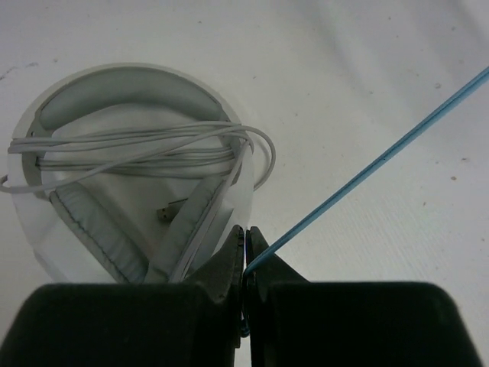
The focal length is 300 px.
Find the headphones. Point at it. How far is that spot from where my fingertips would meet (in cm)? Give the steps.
Where the fingertips would meet: pixel (244, 232), depth ≈ 14.9 cm
Headphones: pixel (194, 156), depth ≈ 28.3 cm
Ahead = object depth - fingertip depth = 28.3 - 14.9 = 13.4 cm
Right of the fingertips ≈ -4.9 cm
Down from the fingertips ≈ -5.1 cm
Distance = √(ahead² + right² + down²) = √(13.4² + (-4.9)² + (-5.1)²) = 15.2 cm
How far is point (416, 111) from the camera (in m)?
0.330
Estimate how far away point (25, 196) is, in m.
0.205
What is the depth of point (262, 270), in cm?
8.8
